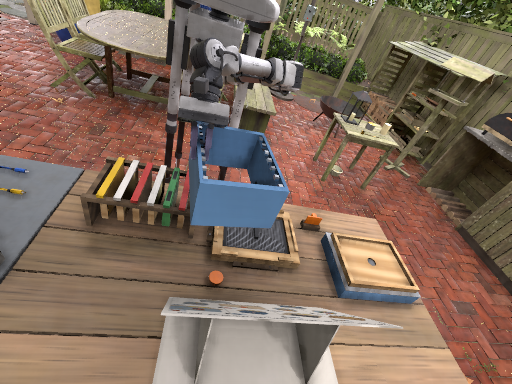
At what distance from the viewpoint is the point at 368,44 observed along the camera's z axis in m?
6.455

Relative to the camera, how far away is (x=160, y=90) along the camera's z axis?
340.7cm

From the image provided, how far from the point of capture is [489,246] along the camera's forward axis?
2.498m

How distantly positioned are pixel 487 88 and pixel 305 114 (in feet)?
7.936

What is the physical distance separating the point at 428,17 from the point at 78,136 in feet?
19.714

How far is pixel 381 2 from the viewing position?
427.2 cm

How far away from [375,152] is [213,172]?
2767 mm

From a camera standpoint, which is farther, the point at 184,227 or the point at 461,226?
the point at 461,226

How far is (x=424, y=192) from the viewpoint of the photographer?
11.063ft

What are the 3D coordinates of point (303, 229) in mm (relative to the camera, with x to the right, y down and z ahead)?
(181, 143, 961)

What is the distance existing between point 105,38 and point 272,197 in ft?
8.280

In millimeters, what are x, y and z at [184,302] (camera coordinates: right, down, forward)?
(-151, 233, 532)

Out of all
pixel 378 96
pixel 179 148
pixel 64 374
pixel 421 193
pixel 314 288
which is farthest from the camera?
pixel 378 96

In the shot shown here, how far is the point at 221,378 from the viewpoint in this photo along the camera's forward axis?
542mm

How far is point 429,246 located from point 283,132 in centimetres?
217.2

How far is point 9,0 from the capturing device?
14.267ft

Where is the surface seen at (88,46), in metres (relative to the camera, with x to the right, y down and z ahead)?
(-1.787, -1.552, 2.687)

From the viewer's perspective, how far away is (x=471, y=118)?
11.857 ft

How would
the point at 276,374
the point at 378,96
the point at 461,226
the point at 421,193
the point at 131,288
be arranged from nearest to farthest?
the point at 276,374 → the point at 131,288 → the point at 461,226 → the point at 421,193 → the point at 378,96

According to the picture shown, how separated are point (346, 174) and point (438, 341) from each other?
252.0 centimetres

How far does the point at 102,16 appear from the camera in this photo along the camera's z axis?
2675 millimetres

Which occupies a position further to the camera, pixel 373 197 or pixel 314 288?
pixel 373 197

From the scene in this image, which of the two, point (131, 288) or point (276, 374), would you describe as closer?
point (276, 374)
